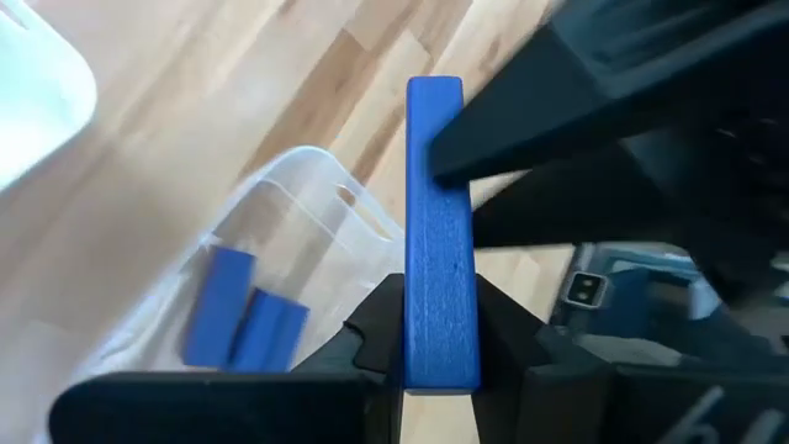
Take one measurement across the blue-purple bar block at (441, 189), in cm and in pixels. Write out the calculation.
Actual size ≈ 7.3 cm
Edge pixels: (441, 75), (441, 394)
Apparent size = 394 - 75 = 319 px
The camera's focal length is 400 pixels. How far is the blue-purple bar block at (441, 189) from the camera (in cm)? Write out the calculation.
Depth = focal length · actual size / apparent size = 400 · 7.3 / 319 = 9.2 cm
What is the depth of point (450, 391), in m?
0.07
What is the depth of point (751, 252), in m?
0.12
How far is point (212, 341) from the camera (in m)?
0.25
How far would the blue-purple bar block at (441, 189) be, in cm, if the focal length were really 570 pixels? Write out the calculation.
Depth = focal length · actual size / apparent size = 570 · 7.3 / 319 = 13.0 cm
